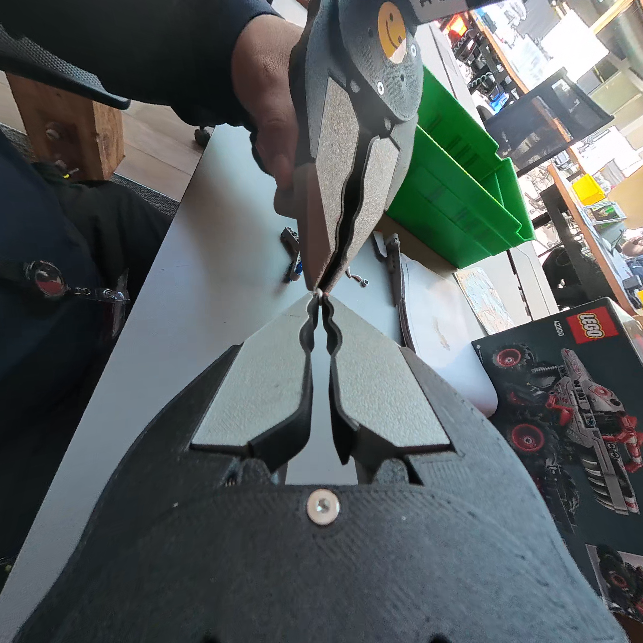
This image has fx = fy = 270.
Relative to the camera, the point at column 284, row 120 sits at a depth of 0.16 m.
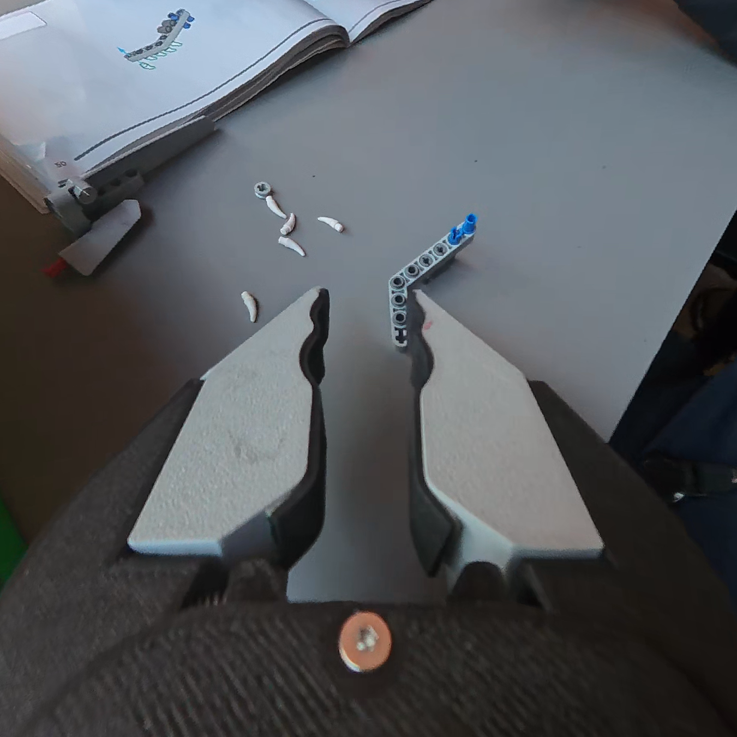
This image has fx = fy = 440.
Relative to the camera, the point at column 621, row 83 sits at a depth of 0.28 m.
